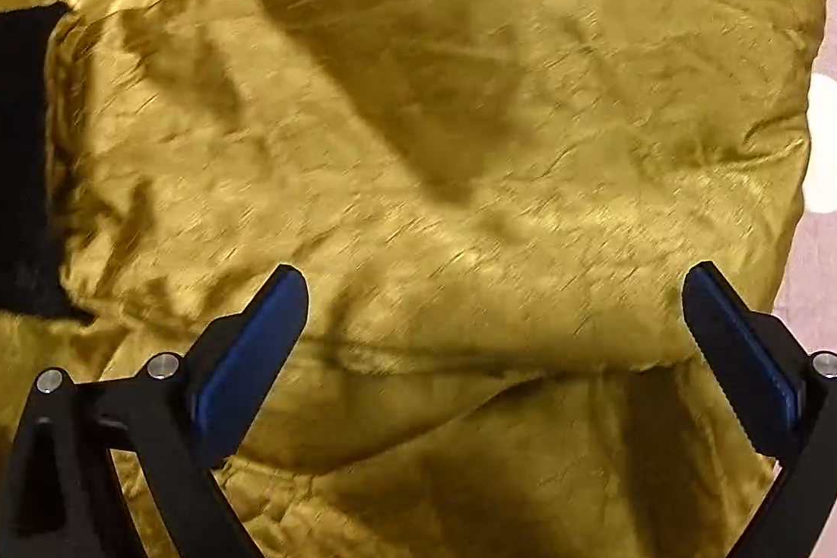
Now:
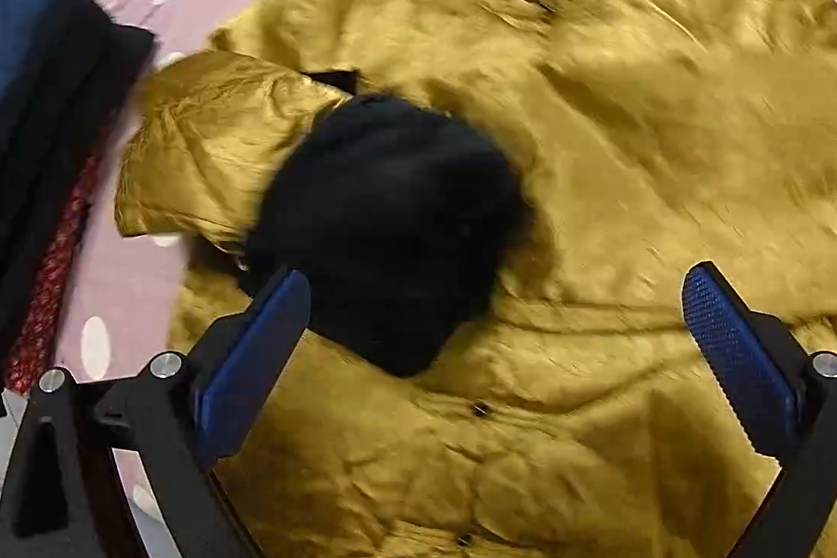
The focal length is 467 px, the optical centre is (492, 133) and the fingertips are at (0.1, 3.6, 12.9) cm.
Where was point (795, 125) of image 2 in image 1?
[650, 53]
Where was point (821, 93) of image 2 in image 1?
[691, 6]
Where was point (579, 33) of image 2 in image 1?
out of view
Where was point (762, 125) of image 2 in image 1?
[591, 52]
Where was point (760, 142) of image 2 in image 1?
[588, 80]
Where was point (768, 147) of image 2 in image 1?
[603, 88]
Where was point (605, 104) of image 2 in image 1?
[332, 30]
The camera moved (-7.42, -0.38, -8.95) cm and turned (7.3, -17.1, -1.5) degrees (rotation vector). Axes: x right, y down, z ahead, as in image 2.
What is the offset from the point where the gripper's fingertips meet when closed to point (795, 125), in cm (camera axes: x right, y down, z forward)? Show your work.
Same point in image 1: (650, 53)
Lens distortion: too large to triangulate
Estimated depth ~ 22.2 cm
Right of the camera ~ 17.0 cm
Down from the camera ~ -0.5 cm
Offset = (right, down, depth) - fingertips = (17.0, -0.5, 22.2) - (0.1, 3.6, 12.9) = (16.9, -4.1, 9.3) cm
Between the fingers? no
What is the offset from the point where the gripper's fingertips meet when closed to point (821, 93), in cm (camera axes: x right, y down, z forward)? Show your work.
Same point in image 1: (691, 6)
Lens distortion: too large to triangulate
Estimated depth ~ 21.7 cm
Right of the camera ~ 18.7 cm
Down from the camera ~ -2.3 cm
Offset = (right, down, depth) - fingertips = (18.7, -2.3, 21.7) - (0.1, 3.6, 12.9) = (18.6, -5.9, 8.8) cm
Between the fingers? no
